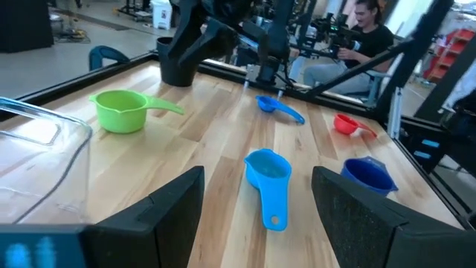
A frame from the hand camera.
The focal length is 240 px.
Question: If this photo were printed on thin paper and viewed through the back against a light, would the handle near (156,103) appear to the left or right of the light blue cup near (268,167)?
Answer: Right

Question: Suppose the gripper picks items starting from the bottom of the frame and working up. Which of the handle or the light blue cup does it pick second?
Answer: The handle

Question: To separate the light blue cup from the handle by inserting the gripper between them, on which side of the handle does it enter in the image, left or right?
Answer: Right

